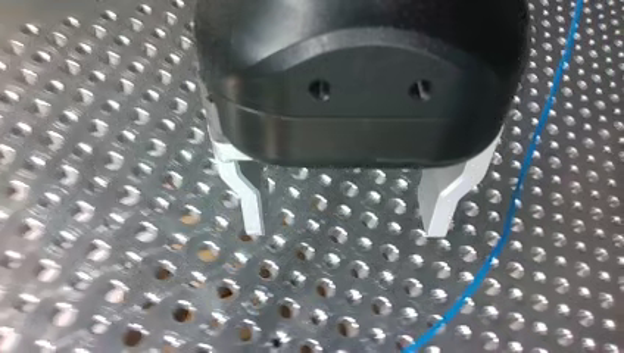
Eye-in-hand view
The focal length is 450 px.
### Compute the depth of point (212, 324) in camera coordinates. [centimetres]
18.8

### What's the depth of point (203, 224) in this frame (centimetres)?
20.6

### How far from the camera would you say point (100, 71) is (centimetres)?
22.9

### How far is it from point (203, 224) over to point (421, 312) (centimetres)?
11.1

